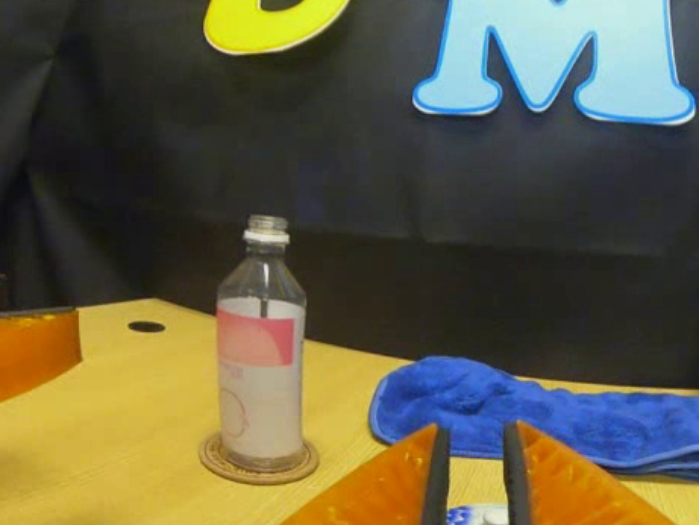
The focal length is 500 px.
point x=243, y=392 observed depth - 29.0 cm.
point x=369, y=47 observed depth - 62.4 cm.
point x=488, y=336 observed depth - 58.7 cm.
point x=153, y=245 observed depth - 77.1 cm.
